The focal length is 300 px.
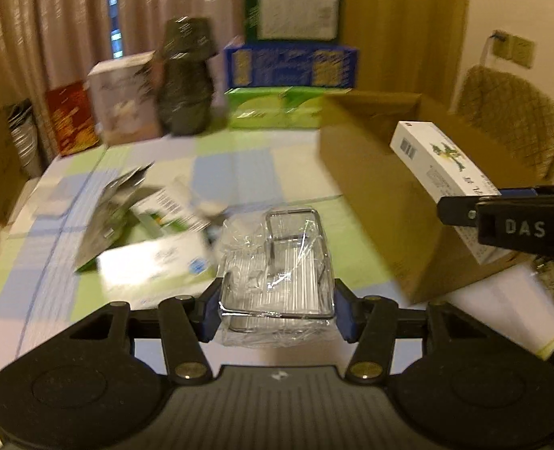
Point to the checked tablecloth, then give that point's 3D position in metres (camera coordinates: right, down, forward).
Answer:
(261,165), at (-0.027, -0.103, 0.506)

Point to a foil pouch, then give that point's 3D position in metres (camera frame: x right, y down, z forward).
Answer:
(113, 213), at (-0.210, -0.011, 0.338)

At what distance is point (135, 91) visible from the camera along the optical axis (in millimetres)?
500

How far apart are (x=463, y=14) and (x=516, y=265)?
86.0 centimetres

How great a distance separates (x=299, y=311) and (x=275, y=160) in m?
0.422

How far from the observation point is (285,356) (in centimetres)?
25.5

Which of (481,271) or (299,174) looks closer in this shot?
(481,271)

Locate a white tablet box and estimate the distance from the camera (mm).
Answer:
[157, 266], 278 mm

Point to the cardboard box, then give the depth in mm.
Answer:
(382, 197), 304 mm

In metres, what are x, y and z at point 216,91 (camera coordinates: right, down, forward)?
(-0.137, -0.295, 0.603)

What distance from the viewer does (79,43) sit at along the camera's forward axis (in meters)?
0.959

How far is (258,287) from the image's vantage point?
0.138 meters

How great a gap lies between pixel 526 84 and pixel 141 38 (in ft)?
5.066

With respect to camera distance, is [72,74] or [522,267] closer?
[522,267]

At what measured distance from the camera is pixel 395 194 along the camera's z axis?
27.5cm

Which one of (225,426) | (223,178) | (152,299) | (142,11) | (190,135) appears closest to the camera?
(225,426)

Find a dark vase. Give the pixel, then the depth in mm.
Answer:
[187,81], 511 mm

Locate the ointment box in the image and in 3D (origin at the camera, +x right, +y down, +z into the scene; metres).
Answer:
[442, 167], at (0.116, -0.039, 0.181)

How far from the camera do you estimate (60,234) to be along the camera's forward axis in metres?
0.362

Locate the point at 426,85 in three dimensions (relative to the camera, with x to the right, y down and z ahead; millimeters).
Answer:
(518, -478, 843)

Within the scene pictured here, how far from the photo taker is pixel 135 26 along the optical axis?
3.403ft

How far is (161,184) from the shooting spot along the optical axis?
45.9cm

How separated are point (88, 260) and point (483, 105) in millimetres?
1013
